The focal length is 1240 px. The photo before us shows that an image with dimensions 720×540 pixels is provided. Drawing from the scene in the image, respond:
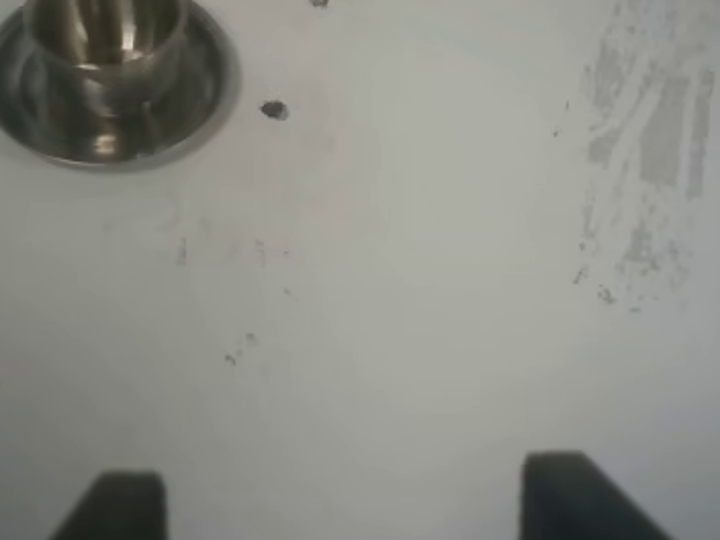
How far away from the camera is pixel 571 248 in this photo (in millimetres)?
448

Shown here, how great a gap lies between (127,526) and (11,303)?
1.082ft

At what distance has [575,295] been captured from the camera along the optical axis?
438 millimetres

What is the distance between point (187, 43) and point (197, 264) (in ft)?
0.299

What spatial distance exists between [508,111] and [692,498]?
162 millimetres

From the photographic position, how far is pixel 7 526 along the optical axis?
1.231ft

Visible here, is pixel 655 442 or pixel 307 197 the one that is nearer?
pixel 655 442

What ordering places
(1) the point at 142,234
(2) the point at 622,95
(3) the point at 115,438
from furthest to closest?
(2) the point at 622,95 → (1) the point at 142,234 → (3) the point at 115,438

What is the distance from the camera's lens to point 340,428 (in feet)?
1.319

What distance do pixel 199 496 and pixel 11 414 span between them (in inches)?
2.62

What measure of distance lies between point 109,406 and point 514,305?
0.141m

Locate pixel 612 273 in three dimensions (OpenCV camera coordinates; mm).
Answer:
(88, 1, 444)

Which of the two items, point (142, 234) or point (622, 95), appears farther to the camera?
point (622, 95)

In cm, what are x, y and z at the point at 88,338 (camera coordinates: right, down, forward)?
(-9.0, 2.3, 41.2)

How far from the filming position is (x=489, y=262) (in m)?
0.442

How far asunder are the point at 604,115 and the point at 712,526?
165 millimetres

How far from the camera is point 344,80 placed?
0.485m

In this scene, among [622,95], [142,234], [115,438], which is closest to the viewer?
[115,438]

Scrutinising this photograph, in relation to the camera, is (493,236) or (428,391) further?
(493,236)

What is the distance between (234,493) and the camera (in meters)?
0.387

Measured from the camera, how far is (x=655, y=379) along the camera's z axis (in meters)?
0.422

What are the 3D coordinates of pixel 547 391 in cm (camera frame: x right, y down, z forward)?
(6.1, 4.0, 41.6)

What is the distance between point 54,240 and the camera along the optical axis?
17.02 inches
